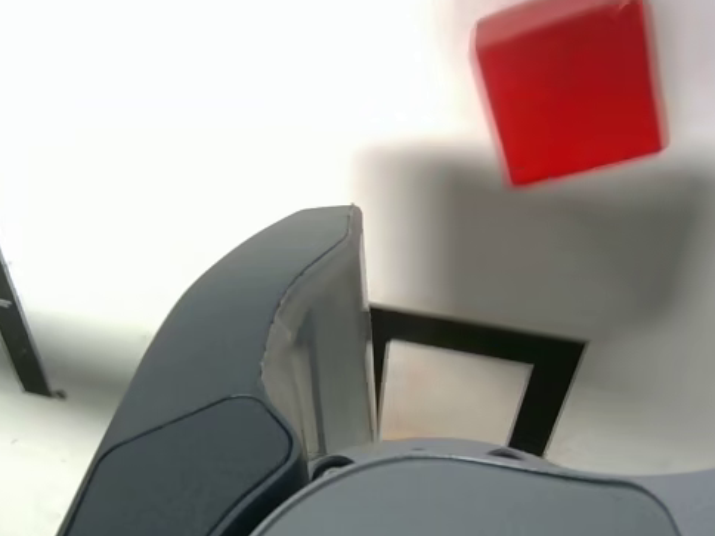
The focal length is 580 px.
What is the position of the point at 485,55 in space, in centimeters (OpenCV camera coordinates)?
(3.2, -5.3, 14.2)

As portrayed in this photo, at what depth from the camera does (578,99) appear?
143mm

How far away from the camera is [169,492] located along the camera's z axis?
6.5 centimetres

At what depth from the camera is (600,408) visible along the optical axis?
248 millimetres

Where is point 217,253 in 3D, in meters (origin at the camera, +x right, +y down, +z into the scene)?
(-0.059, -0.006, 0.245)

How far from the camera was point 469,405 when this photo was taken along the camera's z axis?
263mm

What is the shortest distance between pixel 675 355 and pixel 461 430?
99mm

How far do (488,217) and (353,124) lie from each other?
2.31 inches

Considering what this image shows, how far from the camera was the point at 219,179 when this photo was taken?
0.736ft

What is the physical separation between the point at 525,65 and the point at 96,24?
0.488ft

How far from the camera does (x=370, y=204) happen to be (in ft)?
0.710

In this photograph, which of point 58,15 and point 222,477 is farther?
point 58,15

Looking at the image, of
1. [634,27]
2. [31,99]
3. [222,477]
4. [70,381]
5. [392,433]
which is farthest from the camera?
[70,381]

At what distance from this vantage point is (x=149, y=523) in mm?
62

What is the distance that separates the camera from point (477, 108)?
188mm

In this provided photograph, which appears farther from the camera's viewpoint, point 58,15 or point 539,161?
point 58,15

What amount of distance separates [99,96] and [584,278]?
194 mm

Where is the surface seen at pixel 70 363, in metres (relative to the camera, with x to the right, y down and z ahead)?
(-0.154, 0.052, 0.307)

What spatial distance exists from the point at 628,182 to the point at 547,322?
65 mm

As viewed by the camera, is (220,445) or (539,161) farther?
(539,161)

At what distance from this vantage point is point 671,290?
0.210 meters

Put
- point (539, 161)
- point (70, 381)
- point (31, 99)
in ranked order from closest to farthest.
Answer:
1. point (539, 161)
2. point (31, 99)
3. point (70, 381)

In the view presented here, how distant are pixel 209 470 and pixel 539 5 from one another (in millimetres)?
150
